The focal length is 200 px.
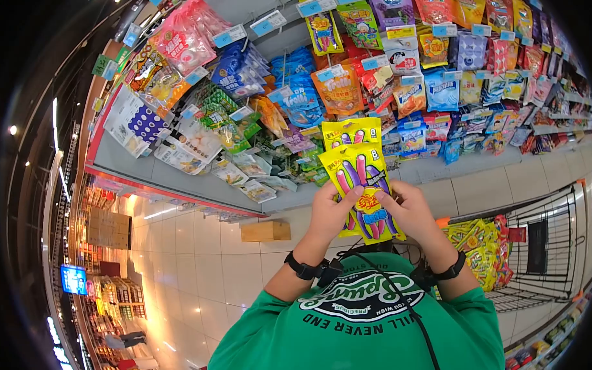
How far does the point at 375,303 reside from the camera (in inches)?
10.27

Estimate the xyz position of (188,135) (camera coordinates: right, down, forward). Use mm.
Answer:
(-510, -238, 826)

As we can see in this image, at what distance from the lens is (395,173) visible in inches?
49.18

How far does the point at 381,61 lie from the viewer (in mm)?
458

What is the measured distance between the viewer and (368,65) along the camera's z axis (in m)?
0.475

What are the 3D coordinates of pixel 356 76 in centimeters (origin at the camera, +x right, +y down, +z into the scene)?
(20.8, -38.6, 60.6)

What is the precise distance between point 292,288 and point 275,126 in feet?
2.180

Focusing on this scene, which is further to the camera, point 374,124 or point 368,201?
point 368,201

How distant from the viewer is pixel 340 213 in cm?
33.2

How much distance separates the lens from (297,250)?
0.365 meters

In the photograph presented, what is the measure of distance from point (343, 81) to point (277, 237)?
1.255 metres

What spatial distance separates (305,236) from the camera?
363mm

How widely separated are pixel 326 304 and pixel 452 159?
1.242 meters

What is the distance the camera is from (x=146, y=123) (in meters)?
0.609

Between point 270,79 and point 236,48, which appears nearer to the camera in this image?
point 236,48

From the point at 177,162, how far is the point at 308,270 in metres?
0.943

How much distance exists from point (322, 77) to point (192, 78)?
389 mm

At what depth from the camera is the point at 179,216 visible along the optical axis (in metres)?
2.592

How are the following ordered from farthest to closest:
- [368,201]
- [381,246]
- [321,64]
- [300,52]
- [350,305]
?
[300,52] > [321,64] > [381,246] > [368,201] > [350,305]

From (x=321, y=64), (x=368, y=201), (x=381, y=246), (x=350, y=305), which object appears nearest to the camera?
(x=350, y=305)

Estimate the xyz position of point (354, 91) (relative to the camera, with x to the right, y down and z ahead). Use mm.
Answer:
(213, -352, 663)

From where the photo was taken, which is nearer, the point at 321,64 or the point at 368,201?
the point at 368,201

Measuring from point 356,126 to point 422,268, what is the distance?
30.3cm
